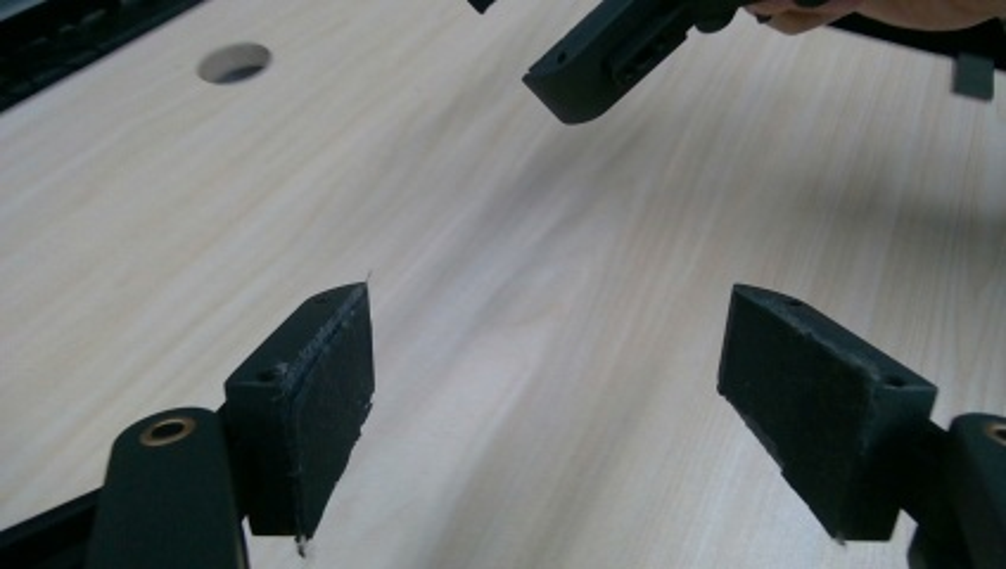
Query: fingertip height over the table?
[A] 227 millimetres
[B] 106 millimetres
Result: B
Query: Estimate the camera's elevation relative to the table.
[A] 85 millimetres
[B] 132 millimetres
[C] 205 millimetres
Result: C
